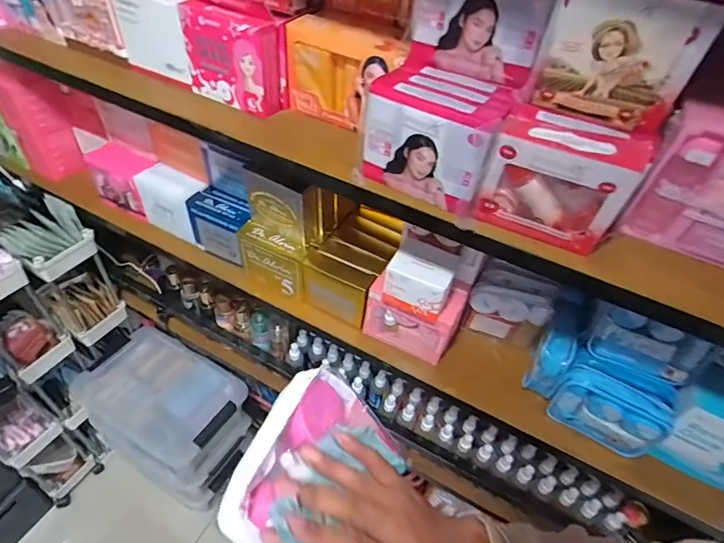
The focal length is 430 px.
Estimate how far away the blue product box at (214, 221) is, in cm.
83.9
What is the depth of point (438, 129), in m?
0.44
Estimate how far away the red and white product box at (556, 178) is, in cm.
44.3
